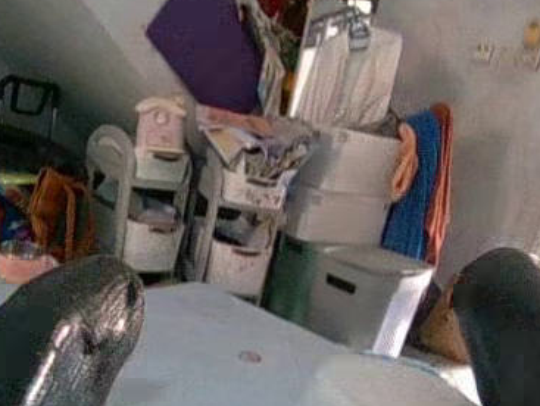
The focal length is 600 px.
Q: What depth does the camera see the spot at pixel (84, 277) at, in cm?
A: About 8.4 cm.
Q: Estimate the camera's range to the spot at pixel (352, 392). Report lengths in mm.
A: About 80 mm.
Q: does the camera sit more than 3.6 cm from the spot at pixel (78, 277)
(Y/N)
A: Y.
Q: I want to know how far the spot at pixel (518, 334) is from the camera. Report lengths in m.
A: About 0.082 m.
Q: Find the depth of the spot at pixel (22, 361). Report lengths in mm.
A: About 63 mm.
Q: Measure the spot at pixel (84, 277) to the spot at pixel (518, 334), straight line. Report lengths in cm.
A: About 6.1 cm.
